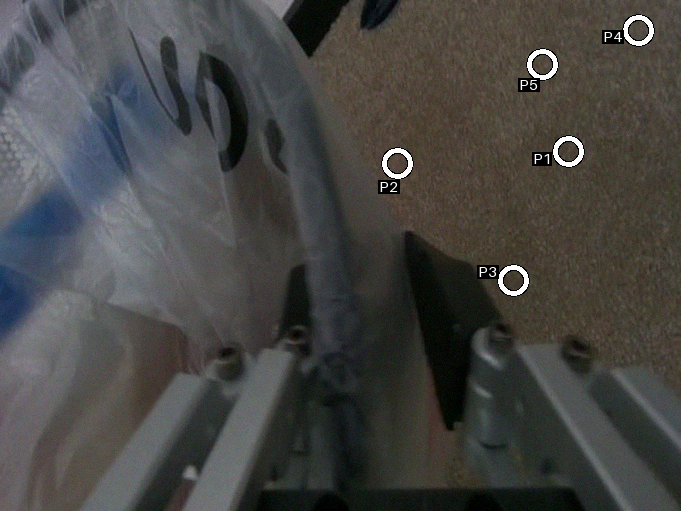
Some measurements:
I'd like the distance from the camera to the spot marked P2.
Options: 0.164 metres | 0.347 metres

0.347 metres

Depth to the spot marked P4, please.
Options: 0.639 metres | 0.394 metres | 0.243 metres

0.243 metres

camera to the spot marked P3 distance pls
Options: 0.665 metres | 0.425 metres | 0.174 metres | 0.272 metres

0.272 metres

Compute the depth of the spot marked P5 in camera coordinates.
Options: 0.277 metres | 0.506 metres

0.277 metres

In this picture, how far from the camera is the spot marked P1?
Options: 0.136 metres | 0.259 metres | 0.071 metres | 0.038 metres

0.259 metres

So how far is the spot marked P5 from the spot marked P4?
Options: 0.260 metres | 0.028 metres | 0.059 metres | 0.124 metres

0.059 metres

